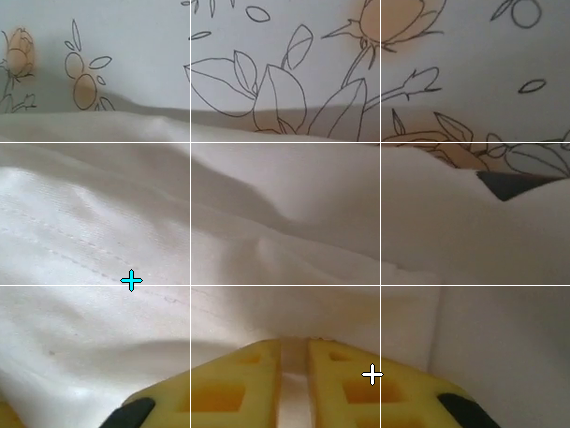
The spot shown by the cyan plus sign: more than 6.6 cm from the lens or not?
Yes

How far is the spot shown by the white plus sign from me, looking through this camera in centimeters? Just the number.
7.1

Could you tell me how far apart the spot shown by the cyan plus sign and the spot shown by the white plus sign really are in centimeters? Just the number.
7.7

